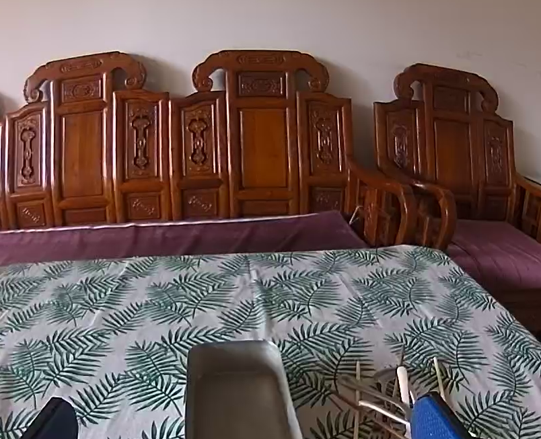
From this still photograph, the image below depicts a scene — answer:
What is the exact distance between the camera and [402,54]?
159.7 centimetres

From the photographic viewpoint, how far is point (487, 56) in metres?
1.625

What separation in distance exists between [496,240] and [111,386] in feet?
4.549

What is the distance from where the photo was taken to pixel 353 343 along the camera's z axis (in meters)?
0.626

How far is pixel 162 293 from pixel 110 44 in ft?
3.877

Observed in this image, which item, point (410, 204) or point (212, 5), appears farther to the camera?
point (212, 5)

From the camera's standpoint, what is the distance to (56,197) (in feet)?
4.870

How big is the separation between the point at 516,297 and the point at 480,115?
88.5cm

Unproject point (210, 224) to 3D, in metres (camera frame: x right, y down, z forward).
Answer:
(-0.214, 0.015, 1.469)

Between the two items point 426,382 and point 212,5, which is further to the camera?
point 212,5

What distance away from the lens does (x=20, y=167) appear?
1463mm

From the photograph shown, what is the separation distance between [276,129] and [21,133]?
3.379ft

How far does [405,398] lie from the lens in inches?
18.67

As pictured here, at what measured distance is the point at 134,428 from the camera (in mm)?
436

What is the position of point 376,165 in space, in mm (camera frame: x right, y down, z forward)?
(437, -230, 1672)

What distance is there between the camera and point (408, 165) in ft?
5.357

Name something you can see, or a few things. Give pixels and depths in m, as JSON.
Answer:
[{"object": "empty grey metal tin", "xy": [241, 417], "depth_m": 0.464}]
